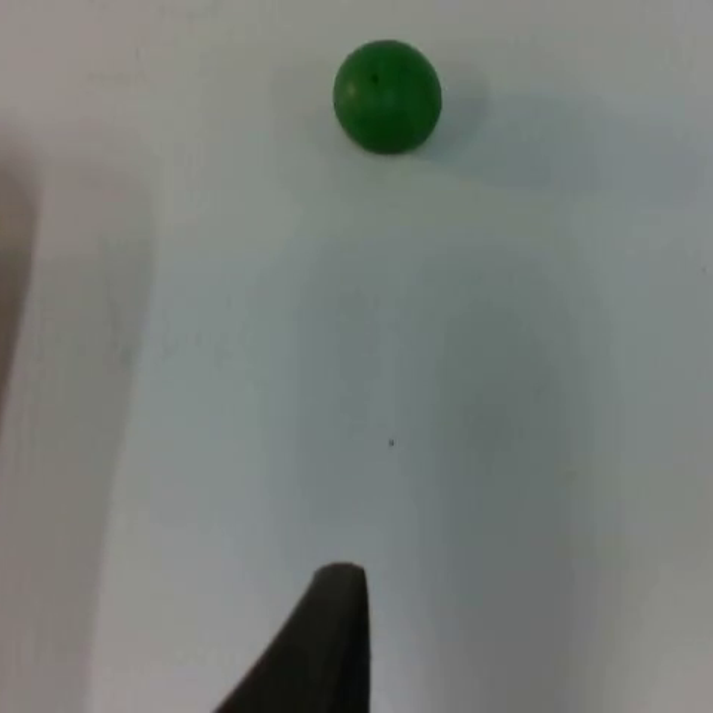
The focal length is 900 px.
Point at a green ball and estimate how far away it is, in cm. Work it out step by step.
Position in the image: (386, 95)
Endpoints: (334, 97), (440, 97)
Apparent span = 440 - 334 = 106 px
Actual span ≈ 4.2 cm
Distance = focal length · actual span / apparent span = 900 · 4.2 / 106 = 35.7 cm
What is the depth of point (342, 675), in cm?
8.6
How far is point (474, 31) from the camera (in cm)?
40.4
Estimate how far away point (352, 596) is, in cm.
10.3
